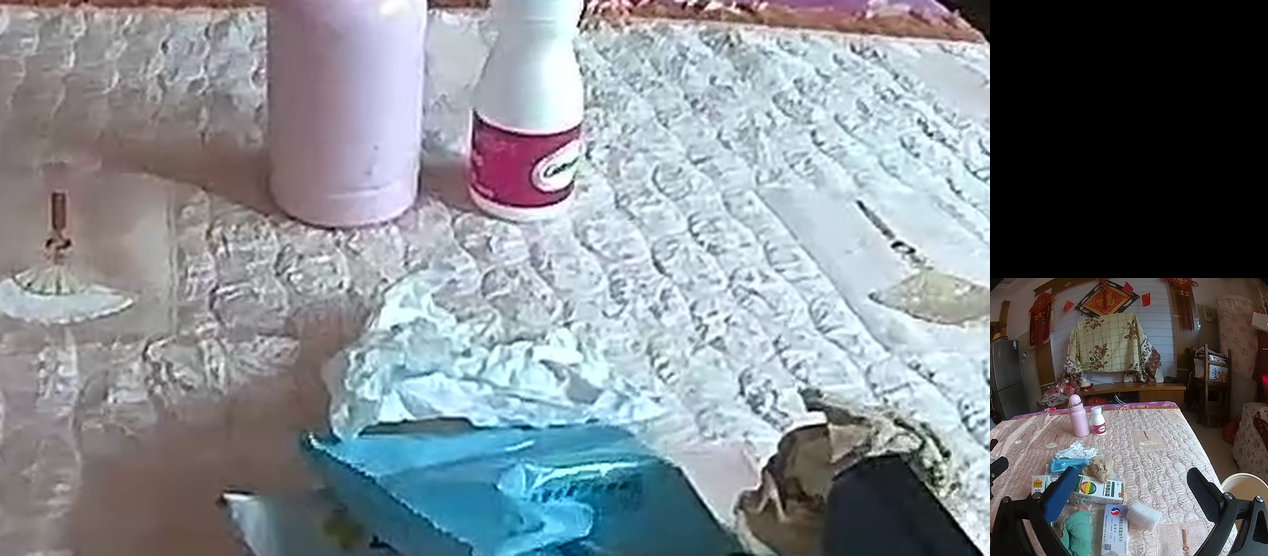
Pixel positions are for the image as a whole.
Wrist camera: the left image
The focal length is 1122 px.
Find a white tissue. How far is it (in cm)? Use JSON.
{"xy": [458, 359], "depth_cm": 36.0}
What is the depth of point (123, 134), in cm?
57.4
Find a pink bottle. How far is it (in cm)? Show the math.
Position in the image: (345, 56)
Endpoints: (267, 29), (429, 29)
Apparent size = 429 − 267 = 162 px
Actual size ≈ 6.8 cm
Distance from the camera = focal length × actual size ÷ apparent size = 1122 × 6.8 ÷ 162 = 47.1 cm
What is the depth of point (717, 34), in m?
0.709
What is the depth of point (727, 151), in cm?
56.4
